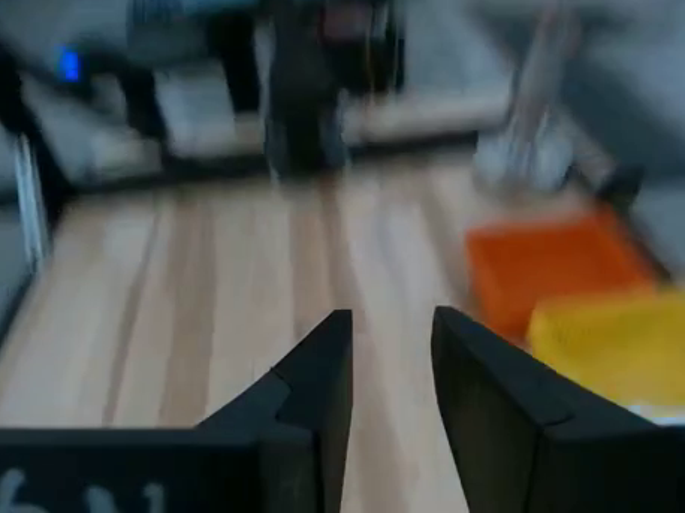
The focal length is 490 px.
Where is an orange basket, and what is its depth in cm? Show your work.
Position in the image: (539, 260)
Edges: (474, 293), (631, 244)
Span in the image = √((631 - 474)² + (293 - 244)²) = 164 px
Actual span ≈ 17.4 cm
Distance from the camera = focal length · actual span / span in the image = 490 · 17.4 / 164 = 52.0 cm
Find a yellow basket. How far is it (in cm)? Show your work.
Position in the image: (645, 346)
Edges: (646, 290), (658, 411)
Span in the image = √((658 - 646)² + (411 - 290)²) = 122 px
Actual span ≈ 10.6 cm
Distance from the camera = focal length · actual span / span in the image = 490 · 10.6 / 122 = 42.6 cm
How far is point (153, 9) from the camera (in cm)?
118.5
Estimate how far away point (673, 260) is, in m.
0.580
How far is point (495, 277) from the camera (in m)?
0.537
